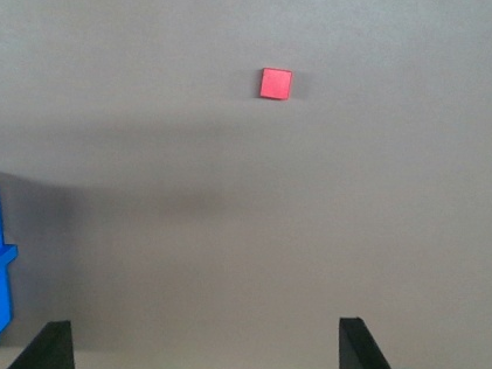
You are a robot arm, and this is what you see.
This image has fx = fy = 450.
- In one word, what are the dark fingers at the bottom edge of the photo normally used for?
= Gripping
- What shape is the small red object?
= The small red object is shaped like a cube.
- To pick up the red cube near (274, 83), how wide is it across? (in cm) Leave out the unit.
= 3.9
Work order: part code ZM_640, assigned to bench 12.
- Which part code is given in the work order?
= ZM_640
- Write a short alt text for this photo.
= Small block on a plain grey surface
